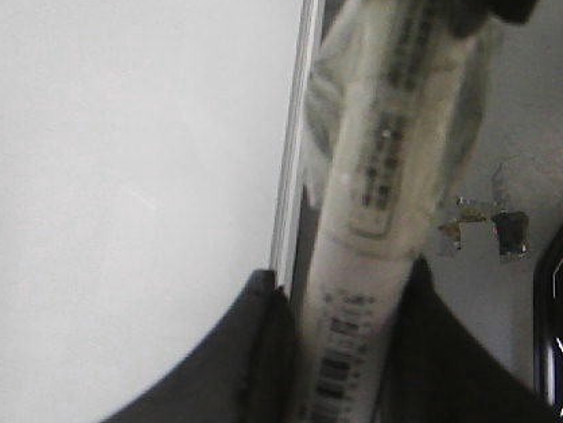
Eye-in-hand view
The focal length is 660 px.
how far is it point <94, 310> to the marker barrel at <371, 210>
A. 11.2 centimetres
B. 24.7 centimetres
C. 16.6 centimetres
B. 24.7 centimetres
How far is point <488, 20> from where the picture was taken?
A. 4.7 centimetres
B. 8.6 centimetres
B. 8.6 centimetres
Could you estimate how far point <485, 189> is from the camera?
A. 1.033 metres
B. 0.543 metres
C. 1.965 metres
A. 1.033 metres
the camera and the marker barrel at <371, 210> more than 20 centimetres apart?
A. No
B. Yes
A. No
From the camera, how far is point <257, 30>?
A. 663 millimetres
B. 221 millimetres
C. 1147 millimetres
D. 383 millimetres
D. 383 millimetres
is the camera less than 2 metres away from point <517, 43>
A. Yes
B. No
A. Yes
